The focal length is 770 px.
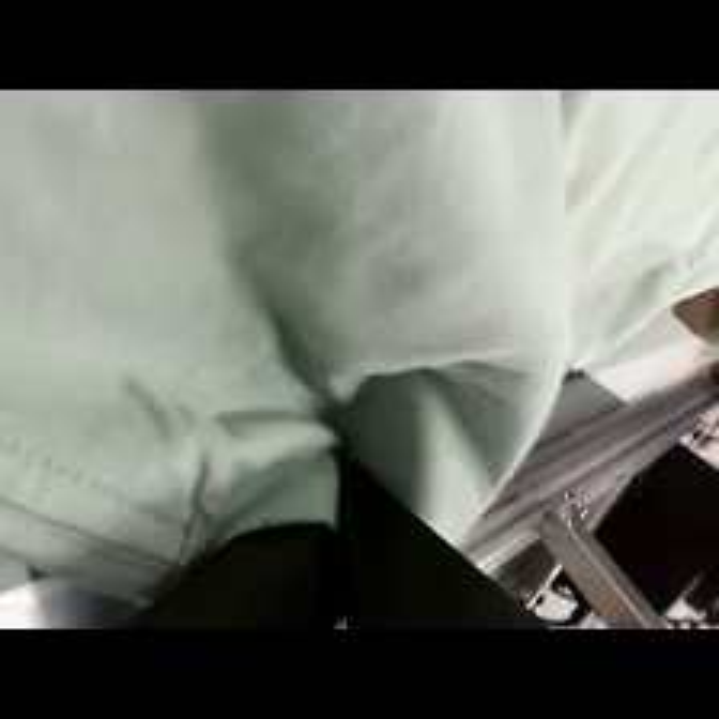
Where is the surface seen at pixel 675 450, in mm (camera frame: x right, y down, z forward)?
(244, 57, 551)

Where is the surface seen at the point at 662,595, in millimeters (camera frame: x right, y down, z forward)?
(220, 151, 518)

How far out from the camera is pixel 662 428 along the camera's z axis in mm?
557

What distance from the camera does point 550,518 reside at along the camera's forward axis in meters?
0.411

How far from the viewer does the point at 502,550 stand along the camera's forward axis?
0.382 m

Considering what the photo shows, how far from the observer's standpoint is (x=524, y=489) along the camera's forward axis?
1.374 ft

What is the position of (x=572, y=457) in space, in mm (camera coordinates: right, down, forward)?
(143, 52, 464)

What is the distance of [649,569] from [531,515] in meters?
0.173

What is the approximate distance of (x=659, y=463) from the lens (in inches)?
21.22

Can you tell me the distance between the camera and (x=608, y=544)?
21.50 inches

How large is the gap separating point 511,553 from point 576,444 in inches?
4.22

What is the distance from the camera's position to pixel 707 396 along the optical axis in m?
0.652

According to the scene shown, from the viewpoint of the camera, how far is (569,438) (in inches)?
18.62

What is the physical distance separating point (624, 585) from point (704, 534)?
0.150 meters

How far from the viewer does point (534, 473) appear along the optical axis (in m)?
0.434

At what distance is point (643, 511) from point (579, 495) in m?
0.118

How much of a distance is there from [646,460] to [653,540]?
5.6cm

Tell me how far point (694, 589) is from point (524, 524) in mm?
193
